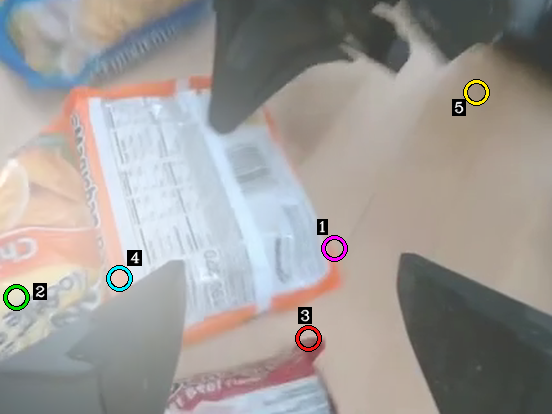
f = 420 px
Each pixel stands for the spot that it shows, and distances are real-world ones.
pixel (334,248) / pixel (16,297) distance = 165 millimetres
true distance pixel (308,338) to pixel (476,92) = 235 millimetres
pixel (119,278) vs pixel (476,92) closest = pixel (119,278)
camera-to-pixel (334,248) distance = 249 millimetres
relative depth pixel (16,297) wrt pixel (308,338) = -65 millimetres
